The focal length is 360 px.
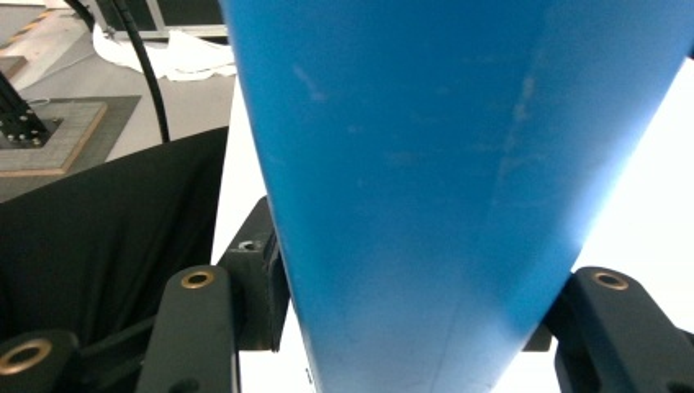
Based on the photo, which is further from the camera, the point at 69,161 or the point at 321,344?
the point at 69,161

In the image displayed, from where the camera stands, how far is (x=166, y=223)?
0.381 metres

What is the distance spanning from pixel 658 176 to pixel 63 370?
379 mm

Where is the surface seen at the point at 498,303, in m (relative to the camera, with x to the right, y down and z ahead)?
(0.026, 0.019, 0.061)

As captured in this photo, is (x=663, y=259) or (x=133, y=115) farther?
(x=133, y=115)

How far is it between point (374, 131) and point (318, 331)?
0.046 meters

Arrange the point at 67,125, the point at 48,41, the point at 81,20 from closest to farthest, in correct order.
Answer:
the point at 67,125
the point at 48,41
the point at 81,20

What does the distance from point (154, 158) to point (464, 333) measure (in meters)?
0.440

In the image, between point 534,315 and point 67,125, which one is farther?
point 67,125

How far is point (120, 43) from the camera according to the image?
5.813 ft

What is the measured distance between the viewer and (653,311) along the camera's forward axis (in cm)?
6.2

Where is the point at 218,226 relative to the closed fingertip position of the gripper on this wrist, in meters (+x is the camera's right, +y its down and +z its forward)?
(-0.098, 0.015, 0.135)

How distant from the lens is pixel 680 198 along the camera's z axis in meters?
0.269

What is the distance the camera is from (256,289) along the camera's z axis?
75 mm

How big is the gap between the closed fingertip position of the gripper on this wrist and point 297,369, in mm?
117

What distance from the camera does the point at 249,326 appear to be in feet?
0.253

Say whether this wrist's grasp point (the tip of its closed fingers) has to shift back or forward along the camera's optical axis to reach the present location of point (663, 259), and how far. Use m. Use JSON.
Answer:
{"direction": "forward", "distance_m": 0.120}

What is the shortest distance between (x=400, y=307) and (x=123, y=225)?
0.388m

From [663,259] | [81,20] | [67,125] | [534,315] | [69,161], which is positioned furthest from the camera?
[81,20]

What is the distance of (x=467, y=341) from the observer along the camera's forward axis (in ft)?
0.222

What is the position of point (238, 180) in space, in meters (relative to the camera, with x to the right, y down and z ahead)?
(-0.085, -0.012, 0.278)

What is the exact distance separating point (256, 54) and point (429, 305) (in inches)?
1.83

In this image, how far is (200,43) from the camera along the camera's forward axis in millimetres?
1683

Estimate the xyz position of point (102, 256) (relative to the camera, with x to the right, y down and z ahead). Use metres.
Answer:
(-0.241, 0.060, 0.348)

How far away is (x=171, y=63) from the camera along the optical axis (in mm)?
1638

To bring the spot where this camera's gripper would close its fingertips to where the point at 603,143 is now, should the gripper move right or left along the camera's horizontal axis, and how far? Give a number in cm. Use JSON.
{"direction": "right", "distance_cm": 2.1}

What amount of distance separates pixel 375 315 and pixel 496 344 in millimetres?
28
